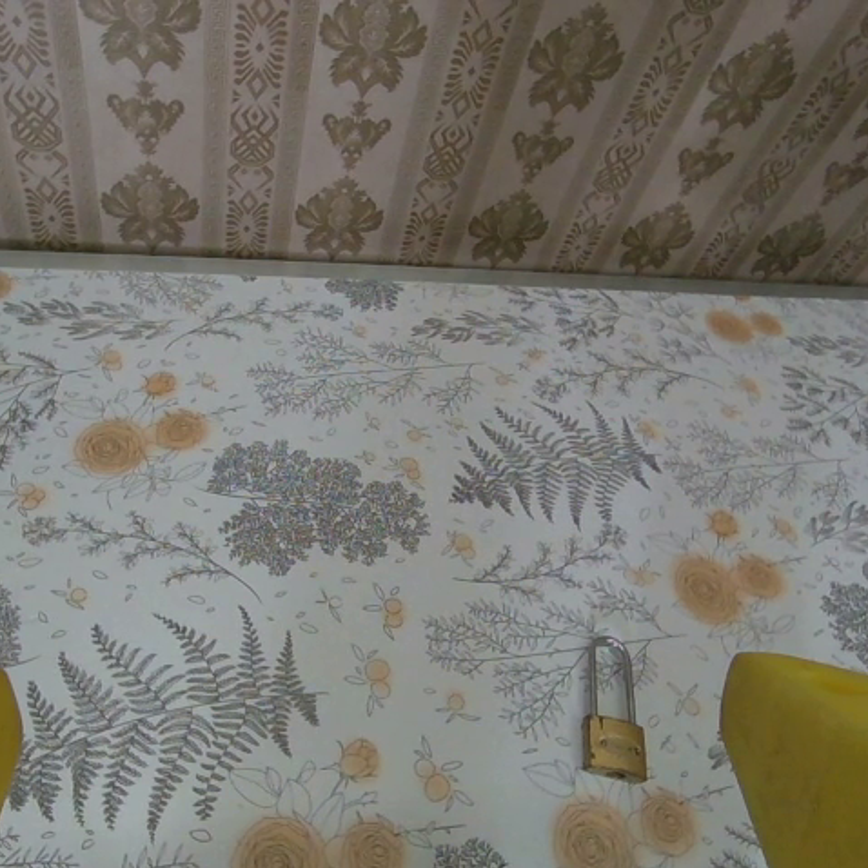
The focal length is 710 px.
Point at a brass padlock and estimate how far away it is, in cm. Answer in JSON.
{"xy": [612, 743], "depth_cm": 34.8}
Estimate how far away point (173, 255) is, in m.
0.554
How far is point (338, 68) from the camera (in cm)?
45.7
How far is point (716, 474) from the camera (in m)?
0.487
